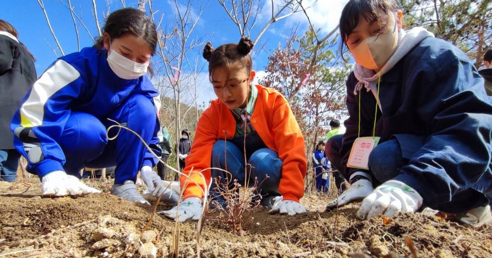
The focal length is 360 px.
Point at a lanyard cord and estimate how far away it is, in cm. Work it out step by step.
Pixel: (374, 111)
Edge pixels: (359, 137), (379, 75)
Size in pixels = sqrt((379 - 359)**2 + (137 - 75)**2) = 65 px
Actual size ~ 23.8 cm
Distance from the camera = focal length * actual size / size in pixels = 360 * 23.8 / 65 = 131.8 cm
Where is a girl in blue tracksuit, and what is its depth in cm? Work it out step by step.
Pixel: (95, 108)
Edge pixels: (55, 194), (143, 12)
Size in pixels = sqrt((143 - 55)**2 + (194 - 12)**2) = 202 px
Actual size ~ 83.3 cm
Distance from the camera = focal length * actual size / size in pixels = 360 * 83.3 / 202 = 148.5 cm
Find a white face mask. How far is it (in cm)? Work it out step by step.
Pixel: (376, 49)
Edge pixels: (356, 62), (397, 35)
Size in pixels = sqrt((397 - 356)**2 + (62 - 35)**2) = 49 px
Actual size ~ 16.5 cm
Distance from the camera = focal length * actual size / size in pixels = 360 * 16.5 / 49 = 121.2 cm
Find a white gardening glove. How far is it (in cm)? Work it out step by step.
Pixel: (390, 200)
Edge pixels: (358, 209), (420, 194)
Size in pixels = sqrt((420 - 358)**2 + (209 - 194)**2) = 64 px
Actual size ~ 15.7 cm
Distance from the camera = focal length * actual size / size in pixels = 360 * 15.7 / 64 = 88.3 cm
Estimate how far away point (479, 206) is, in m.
1.115
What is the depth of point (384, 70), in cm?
123.3
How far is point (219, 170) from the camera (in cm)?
156.5
